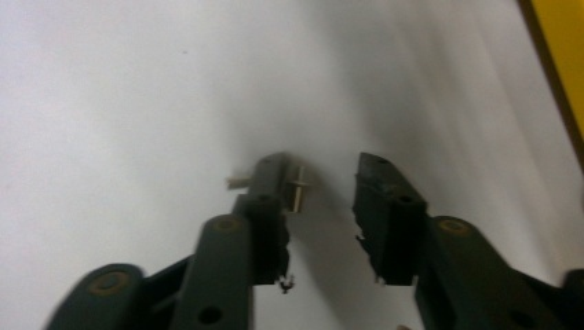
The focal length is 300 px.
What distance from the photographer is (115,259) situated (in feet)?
0.376

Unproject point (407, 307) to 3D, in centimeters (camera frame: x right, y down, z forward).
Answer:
(5.0, 6.0, 12.7)

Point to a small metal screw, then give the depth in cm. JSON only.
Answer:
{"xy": [298, 190], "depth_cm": 10.9}

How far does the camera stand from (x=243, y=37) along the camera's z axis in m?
0.097

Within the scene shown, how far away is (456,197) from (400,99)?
4.5 centimetres

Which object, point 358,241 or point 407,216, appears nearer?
point 407,216

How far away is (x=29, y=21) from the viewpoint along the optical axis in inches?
3.68

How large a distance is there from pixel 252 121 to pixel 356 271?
2.86 inches

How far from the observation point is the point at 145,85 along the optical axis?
100 mm

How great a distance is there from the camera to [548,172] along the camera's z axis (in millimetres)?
114

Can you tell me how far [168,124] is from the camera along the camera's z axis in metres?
0.103

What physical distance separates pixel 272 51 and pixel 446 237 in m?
0.075

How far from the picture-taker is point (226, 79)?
0.100 meters

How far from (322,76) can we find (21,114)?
0.337 ft

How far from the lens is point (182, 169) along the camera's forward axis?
0.352ft

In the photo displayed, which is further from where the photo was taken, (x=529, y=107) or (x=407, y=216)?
(x=529, y=107)

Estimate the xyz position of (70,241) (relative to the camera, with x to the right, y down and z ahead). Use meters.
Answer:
(-0.083, 0.029, 0.112)
